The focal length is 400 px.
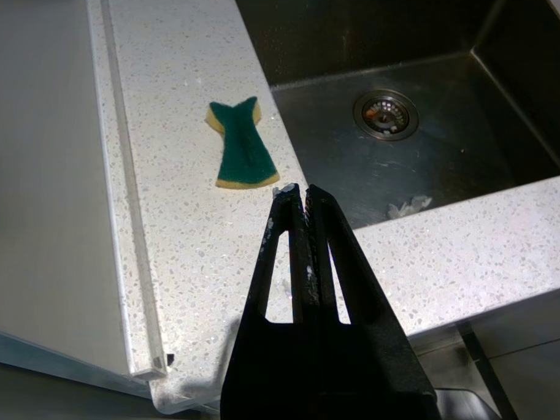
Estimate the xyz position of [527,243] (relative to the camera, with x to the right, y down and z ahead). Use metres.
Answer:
(0.229, 0.031, 0.374)

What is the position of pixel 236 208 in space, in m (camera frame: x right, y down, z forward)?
(-0.042, -0.002, 0.383)

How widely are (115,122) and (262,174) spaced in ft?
0.47

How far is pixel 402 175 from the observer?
0.67 meters

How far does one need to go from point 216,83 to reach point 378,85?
41.0 centimetres

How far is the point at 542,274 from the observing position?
358mm

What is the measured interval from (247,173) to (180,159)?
7.0 centimetres

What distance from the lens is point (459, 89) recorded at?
0.77 meters

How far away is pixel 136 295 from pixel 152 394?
74mm

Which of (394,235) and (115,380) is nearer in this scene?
(115,380)

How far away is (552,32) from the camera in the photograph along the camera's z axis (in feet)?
1.83

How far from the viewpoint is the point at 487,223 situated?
0.39 meters

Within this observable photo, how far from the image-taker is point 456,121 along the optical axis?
2.420 feet

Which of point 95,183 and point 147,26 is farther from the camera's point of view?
point 147,26

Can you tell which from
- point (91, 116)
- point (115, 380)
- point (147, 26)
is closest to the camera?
point (115, 380)

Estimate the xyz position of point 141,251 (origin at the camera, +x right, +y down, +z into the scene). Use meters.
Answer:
(-0.118, 0.035, 0.335)

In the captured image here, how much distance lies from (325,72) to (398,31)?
14.4cm

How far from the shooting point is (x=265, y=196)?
391 mm

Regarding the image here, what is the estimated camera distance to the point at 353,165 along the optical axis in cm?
66.9

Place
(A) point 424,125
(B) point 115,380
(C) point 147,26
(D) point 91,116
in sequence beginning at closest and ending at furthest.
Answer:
(B) point 115,380 → (D) point 91,116 → (C) point 147,26 → (A) point 424,125

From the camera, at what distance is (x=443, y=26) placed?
0.73 meters

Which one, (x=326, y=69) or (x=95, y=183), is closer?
(x=95, y=183)

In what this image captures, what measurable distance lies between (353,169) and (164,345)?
44.9cm
